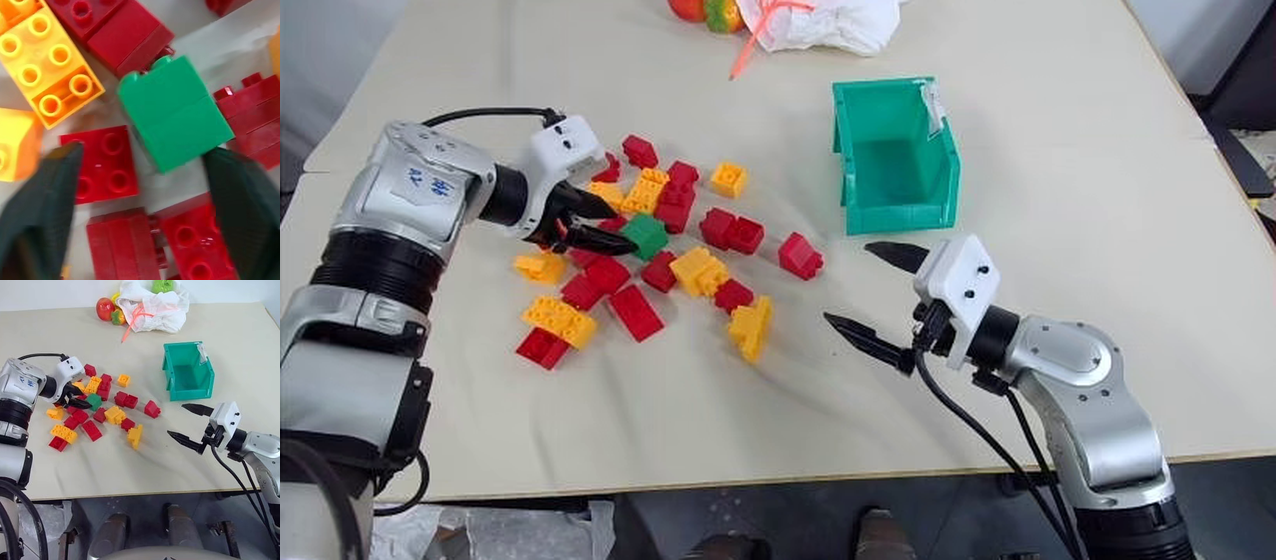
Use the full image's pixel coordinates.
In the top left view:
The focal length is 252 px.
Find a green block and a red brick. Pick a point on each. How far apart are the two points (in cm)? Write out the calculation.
Green block: pixel (175, 113), depth: about 9.2 cm
Red brick: pixel (100, 164), depth: about 10.7 cm
Difference in the image plane: about 3.5 cm
Depth difference = 10.7 - 9.2 = 1.5 cm
Distance = sqrt(difference in the image plane^2 + depth difference^2) = sqrt(3.5^2 + 1.5^2) = 3.8 cm
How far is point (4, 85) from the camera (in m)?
0.13
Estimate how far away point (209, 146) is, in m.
0.09
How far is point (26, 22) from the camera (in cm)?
10.6
